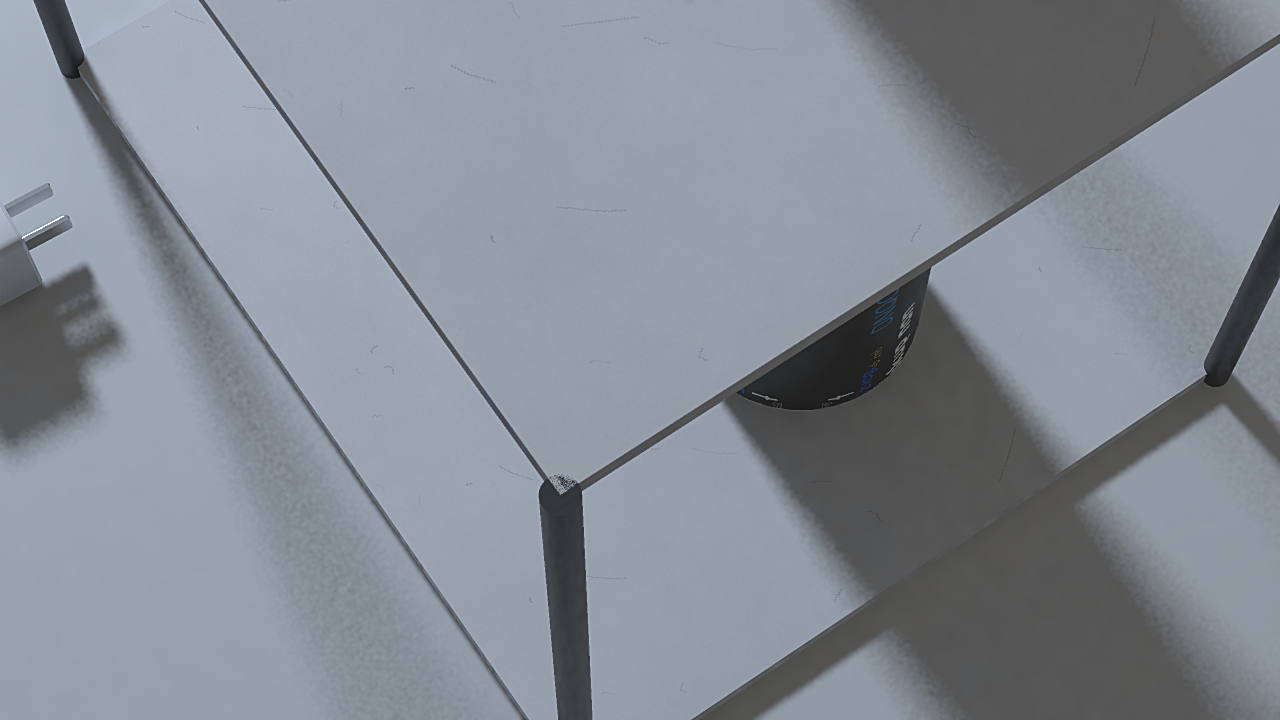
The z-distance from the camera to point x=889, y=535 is 84.0 centimeters.
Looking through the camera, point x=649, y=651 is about 82.6 centimeters away.
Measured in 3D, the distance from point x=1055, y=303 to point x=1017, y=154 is 26.2 centimeters.
